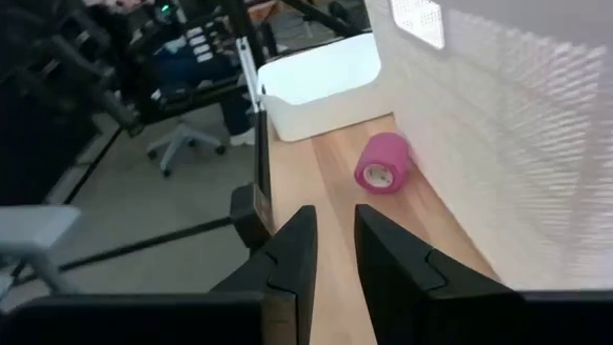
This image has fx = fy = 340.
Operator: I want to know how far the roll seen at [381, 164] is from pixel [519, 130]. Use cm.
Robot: 18.1 centimetres
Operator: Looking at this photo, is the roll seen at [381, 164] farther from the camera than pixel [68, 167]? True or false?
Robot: False
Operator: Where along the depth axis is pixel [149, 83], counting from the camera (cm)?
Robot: 66.4 centimetres
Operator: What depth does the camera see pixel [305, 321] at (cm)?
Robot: 7.4 centimetres
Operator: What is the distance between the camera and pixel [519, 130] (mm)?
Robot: 157 millimetres
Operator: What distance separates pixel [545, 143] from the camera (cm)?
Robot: 14.4 centimetres
